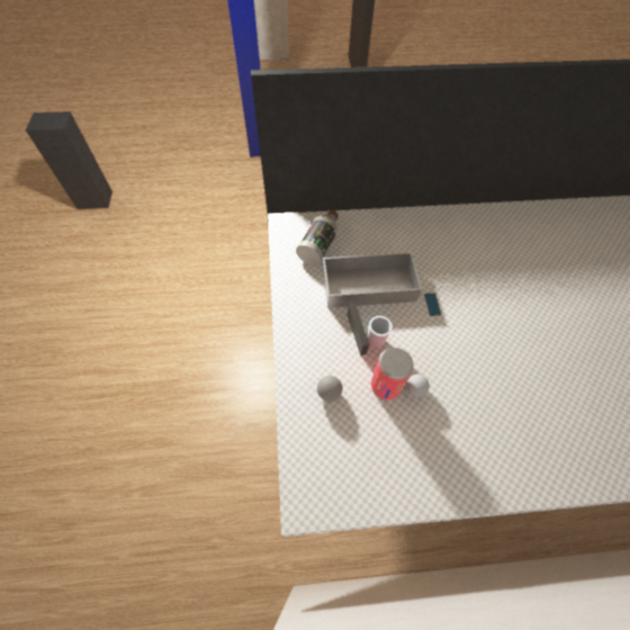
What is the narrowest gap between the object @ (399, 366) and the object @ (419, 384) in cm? 0.7
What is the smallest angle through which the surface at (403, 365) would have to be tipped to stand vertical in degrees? 90
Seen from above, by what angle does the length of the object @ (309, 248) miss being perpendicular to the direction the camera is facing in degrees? 65
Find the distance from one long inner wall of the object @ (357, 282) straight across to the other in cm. 10.5
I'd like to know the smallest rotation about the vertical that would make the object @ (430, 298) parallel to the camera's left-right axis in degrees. 86
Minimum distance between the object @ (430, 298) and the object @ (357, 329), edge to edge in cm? 17.7
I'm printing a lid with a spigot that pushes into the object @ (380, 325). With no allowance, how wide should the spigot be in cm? 4.2
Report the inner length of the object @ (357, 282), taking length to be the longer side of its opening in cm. 21.3
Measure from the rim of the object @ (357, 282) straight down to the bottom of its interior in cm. 4.8
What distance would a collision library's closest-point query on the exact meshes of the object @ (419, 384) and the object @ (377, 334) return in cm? 9.4
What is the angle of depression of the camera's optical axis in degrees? 59
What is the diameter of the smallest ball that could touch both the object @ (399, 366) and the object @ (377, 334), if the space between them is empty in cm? 5.2
